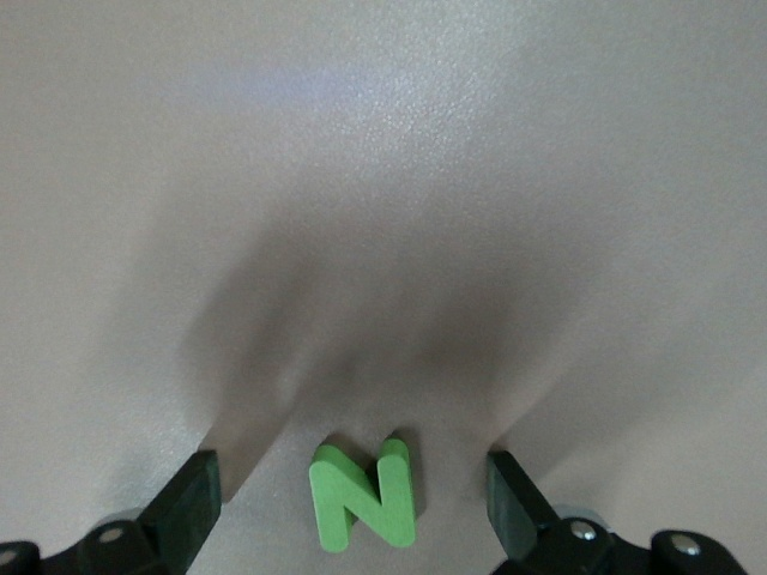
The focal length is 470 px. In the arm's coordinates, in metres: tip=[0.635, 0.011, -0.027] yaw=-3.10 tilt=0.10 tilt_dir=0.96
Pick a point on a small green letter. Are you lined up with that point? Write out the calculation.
Small green letter: at (344, 494)
Going straight down, the gripper lands at: (355, 458)
Offset right in the picture ≈ 0.000 m
Offset up in the picture ≈ 0.006 m, after correcting for the viewing angle (in raw pixels, the point is below the landing spot)
Picture right, in the arm's axes = (cos(yaw), sin(yaw)) = (cos(-3.10), sin(-3.10)) = (-0.999, -0.042)
Picture up, in the arm's axes = (-sin(yaw), cos(yaw)) = (0.042, -0.999)
Move = offset right × picture right + offset up × picture up = 0.000 × (-0.999, -0.042) + 0.006 × (0.042, -0.999) = (0.000, -0.006) m
Target = tip + move = (0.635, 0.011) + (0.000, -0.006) = (0.635, 0.005) m
Distance to move = √(0.000² + (-0.006)²) = 0.006 m
Lined up (within 0.02 m)? 0.006 < 0.02, so yes
